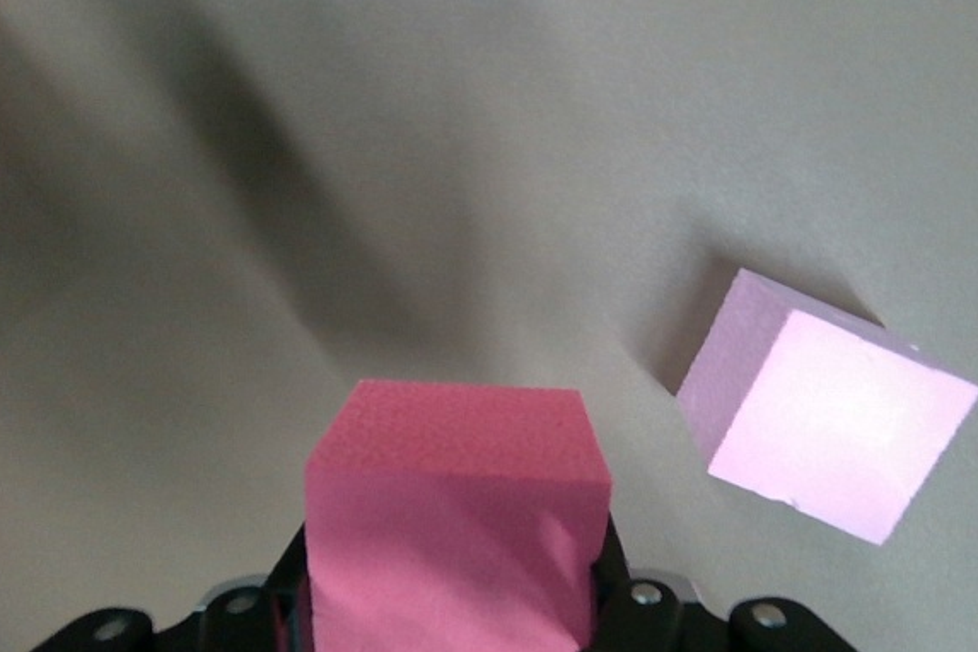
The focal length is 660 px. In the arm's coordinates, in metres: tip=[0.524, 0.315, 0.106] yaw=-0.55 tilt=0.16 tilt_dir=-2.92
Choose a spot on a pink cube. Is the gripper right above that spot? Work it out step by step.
Pink cube: pixel (458, 526)
Going straight down, the gripper lands at: (460, 529)
Gap right in the picture ≈ 0.007 m
Gap up in the picture ≈ 0.025 m
Picture right, in the arm's axes = (cos(yaw), sin(yaw)) = (cos(-0.55), sin(-0.55)) = (0.853, -0.523)
Picture up, in the arm's axes = (-sin(yaw), cos(yaw)) = (0.523, 0.853)
Move = gap right × picture right + gap up × picture up = 0.007 × (0.853, -0.523) + 0.025 × (0.523, 0.853) = (0.019, 0.018) m
Target = tip + move = (0.524, 0.315) + (0.019, 0.018) = (0.543, 0.333) m
Distance to move = √(0.019² + 0.018²) = 0.026 m
Lined up (within 0.02 m)? 0.026 ≥ 0.02, so no
